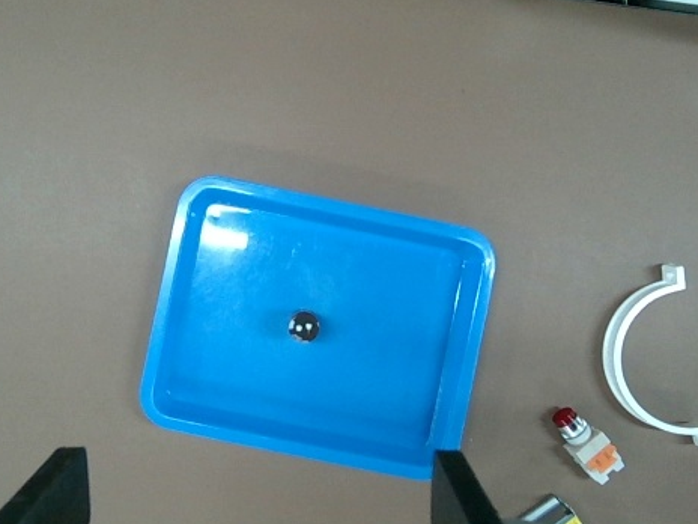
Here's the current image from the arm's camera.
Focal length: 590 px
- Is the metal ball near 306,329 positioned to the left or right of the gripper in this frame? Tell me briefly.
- My answer: right.
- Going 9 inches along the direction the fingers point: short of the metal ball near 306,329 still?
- yes
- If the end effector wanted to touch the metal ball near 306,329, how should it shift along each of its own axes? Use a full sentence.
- Shift 0.7 inches to the right, 1.6 inches down and 16.4 inches forward.
